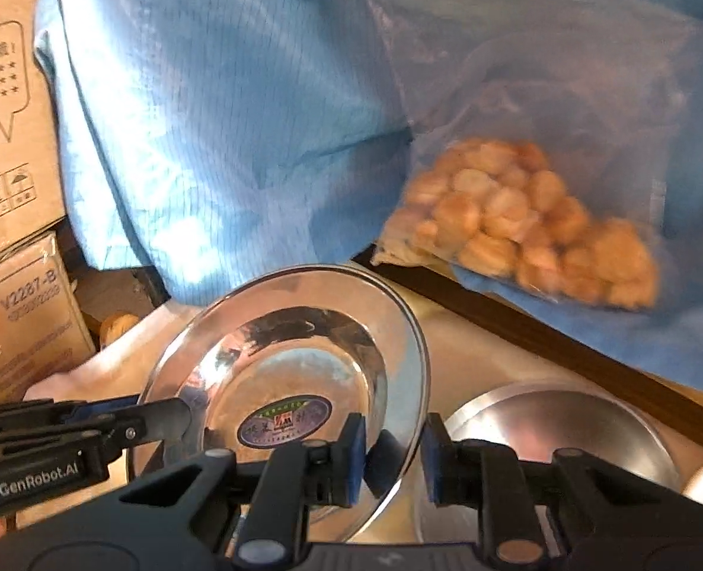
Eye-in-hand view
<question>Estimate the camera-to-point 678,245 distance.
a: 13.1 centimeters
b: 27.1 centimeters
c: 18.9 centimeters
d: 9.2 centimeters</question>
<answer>c: 18.9 centimeters</answer>
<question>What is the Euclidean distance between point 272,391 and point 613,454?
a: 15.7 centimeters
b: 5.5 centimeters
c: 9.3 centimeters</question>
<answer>a: 15.7 centimeters</answer>
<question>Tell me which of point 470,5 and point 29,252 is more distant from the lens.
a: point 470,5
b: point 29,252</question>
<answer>b: point 29,252</answer>
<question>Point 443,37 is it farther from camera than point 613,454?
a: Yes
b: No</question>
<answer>a: Yes</answer>
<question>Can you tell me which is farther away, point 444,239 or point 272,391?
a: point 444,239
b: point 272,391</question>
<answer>a: point 444,239</answer>
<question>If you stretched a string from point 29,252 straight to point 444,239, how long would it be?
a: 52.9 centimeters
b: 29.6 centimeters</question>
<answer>b: 29.6 centimeters</answer>
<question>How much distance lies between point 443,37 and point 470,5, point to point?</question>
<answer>2.8 centimeters</answer>
